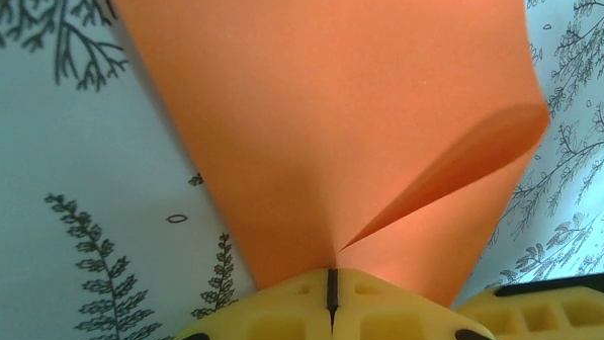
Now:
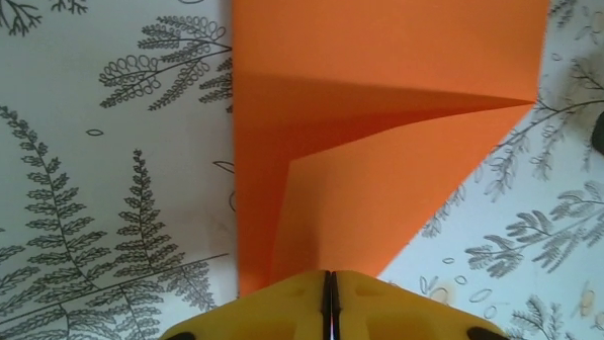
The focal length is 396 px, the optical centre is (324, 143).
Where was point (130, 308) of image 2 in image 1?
out of view
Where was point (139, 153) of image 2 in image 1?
[225, 237]
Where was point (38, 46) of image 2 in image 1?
[117, 104]
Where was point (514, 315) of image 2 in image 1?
hidden
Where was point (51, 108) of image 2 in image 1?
[124, 192]
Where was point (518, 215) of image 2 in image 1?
[526, 249]
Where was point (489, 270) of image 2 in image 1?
hidden
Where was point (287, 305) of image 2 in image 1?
on the gripper
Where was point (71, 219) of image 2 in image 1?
[133, 329]
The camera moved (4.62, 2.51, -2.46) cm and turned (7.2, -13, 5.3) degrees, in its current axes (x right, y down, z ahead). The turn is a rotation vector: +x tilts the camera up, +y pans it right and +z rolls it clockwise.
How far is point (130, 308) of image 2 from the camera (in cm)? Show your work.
In image 1: out of view, so can't triangulate
Depth ≈ 10.2 cm
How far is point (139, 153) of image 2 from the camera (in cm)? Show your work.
In image 1: (225, 237)
Lens distortion: small
Corrected for the turn = (225, 237) rotated by (-7.2, 13, -5.3) degrees = (326, 293)
Disparity in x = 326 - 139 = 187 px
Pixels from centre = 326 - 324 = 2 px
Depth = (focal length · move right - pixels from centre · move ahead) / disparity = (396 · 4.62 - 2 · (-2.46)) / 187 = (1829.52 - (-4.92)) / 187 = 1834.44 / 187 = 9.8 cm
